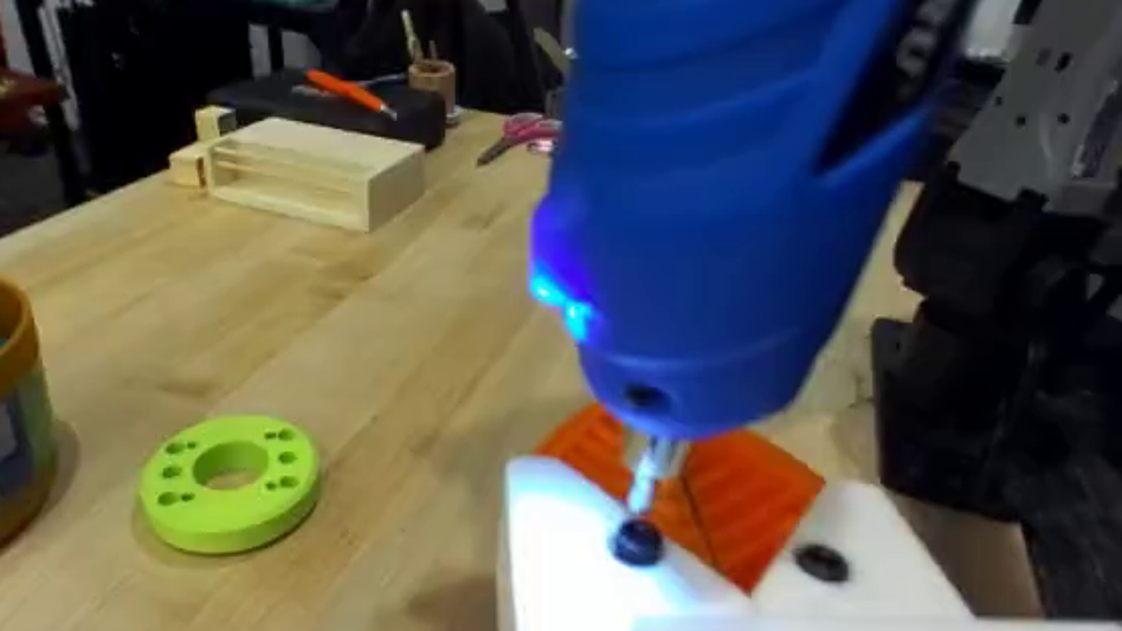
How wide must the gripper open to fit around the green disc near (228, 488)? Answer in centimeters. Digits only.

8.5

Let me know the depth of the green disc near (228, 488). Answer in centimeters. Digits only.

38.6

